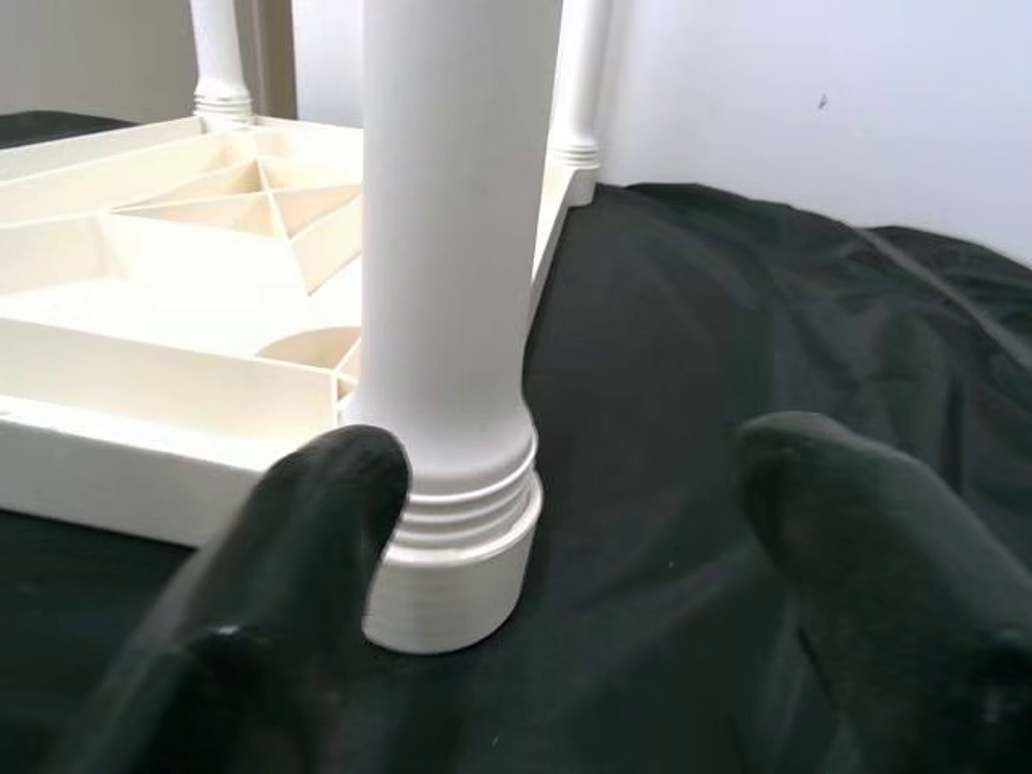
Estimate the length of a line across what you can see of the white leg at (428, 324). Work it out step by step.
True size ≈ 3.8 cm
Edge pixels: (363, 322), (526, 328)
Apparent size = √((526 - 363)² + (328 - 322)²) = 163 px
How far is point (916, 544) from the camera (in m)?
0.065
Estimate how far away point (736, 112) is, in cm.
58.9
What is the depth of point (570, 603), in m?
0.205
